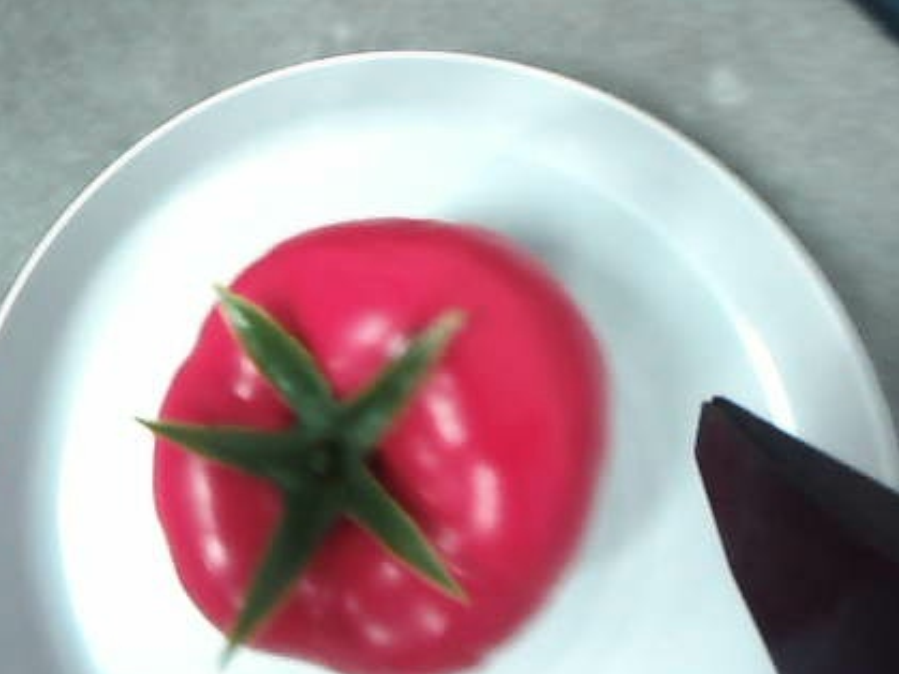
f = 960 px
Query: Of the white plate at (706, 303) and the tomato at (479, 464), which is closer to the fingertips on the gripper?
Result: tomato
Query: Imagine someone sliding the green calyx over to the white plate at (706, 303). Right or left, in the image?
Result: right
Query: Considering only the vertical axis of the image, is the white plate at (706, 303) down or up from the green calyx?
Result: up
